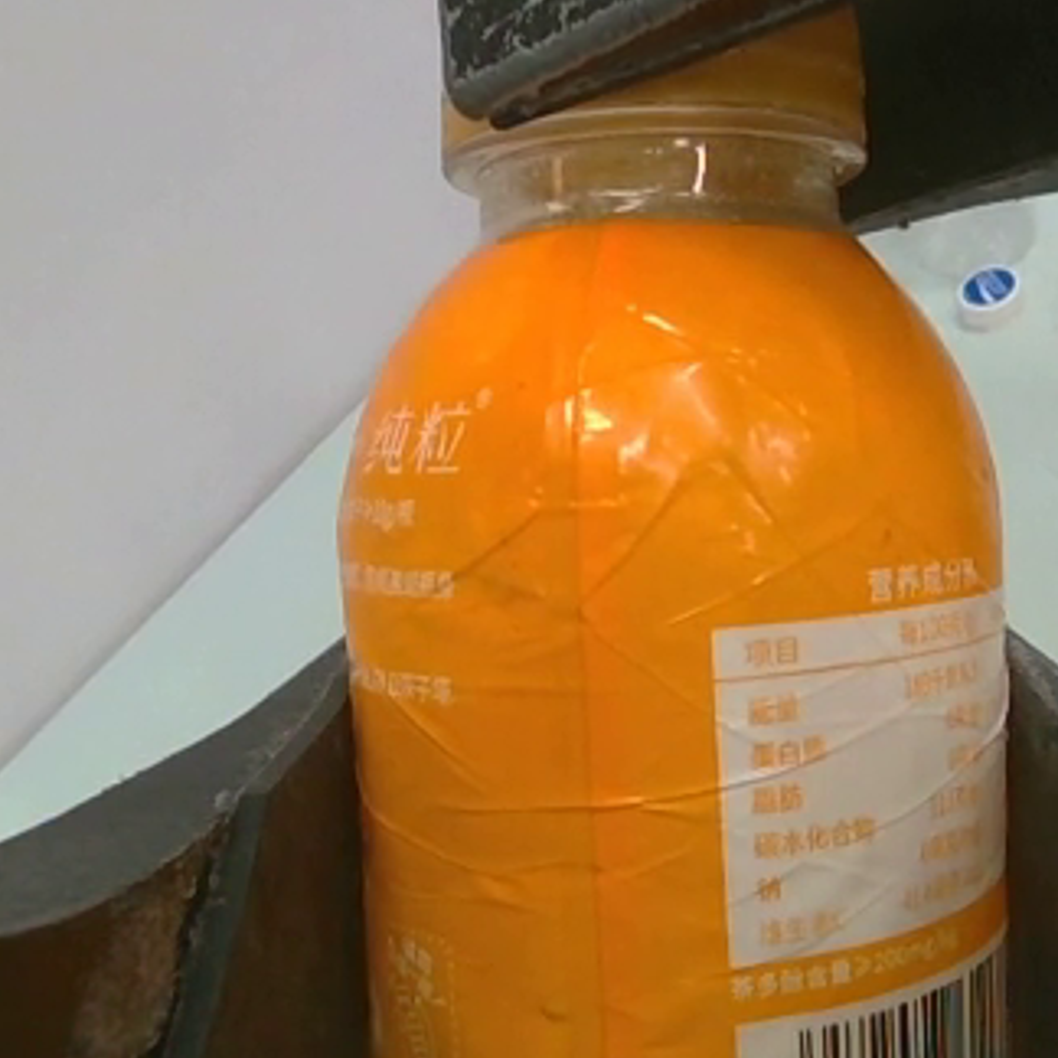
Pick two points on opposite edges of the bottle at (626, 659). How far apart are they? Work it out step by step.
True size ≈ 5.6 cm
Edges: (352, 676), (1001, 636)
Apparent size = sqrt((1001 - 352)^2 + (676 - 636)^2) = 650 px
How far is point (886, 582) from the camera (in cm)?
10.1
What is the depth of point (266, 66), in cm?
66.6
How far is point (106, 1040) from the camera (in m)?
0.069
